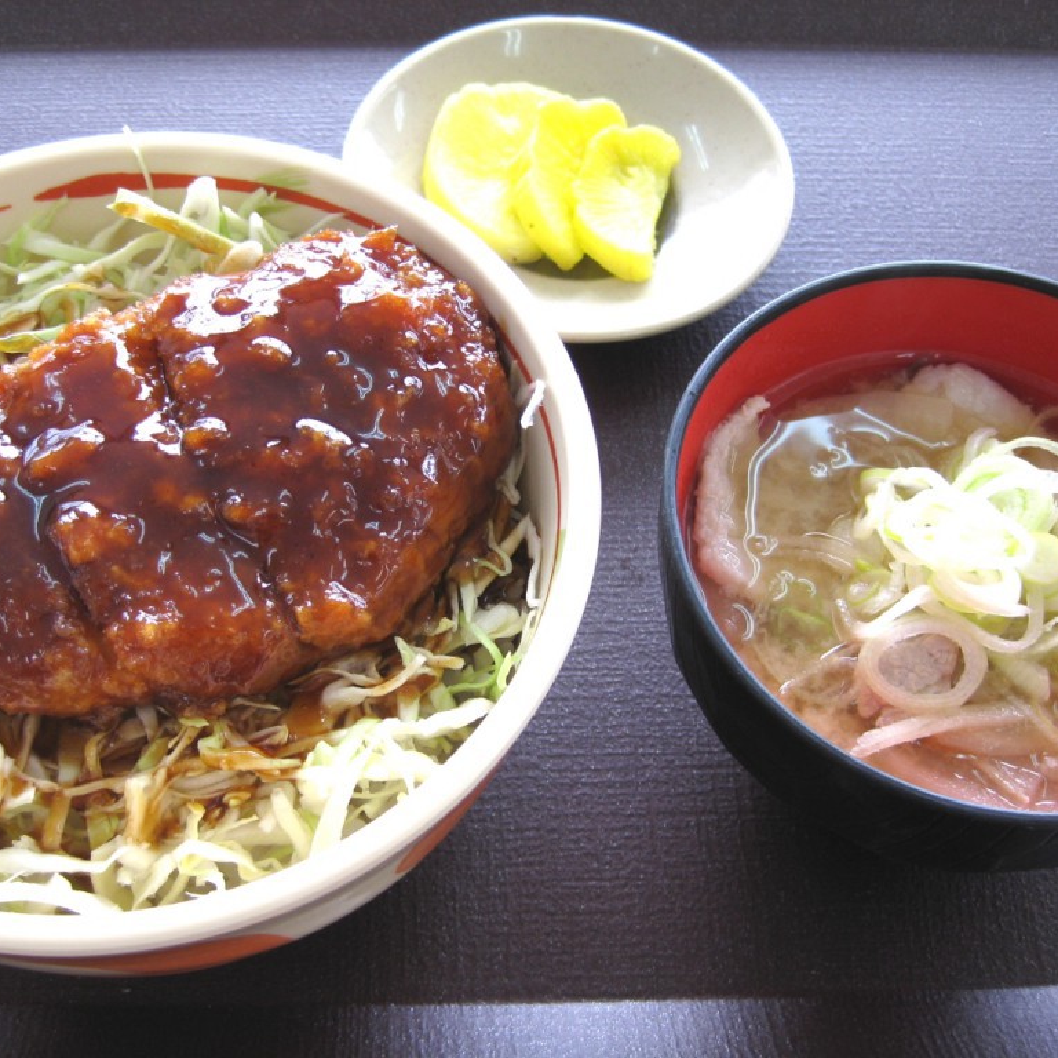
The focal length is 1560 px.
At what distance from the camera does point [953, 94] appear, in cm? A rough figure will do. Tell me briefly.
That's 38 cm.
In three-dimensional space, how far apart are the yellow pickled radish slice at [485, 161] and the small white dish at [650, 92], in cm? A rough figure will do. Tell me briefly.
~5 cm
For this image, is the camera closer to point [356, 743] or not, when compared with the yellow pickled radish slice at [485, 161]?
yes
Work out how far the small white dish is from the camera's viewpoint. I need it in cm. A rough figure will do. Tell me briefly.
Its depth is about 37 cm.
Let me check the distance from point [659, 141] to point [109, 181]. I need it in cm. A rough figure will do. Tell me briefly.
Approximately 13 cm.
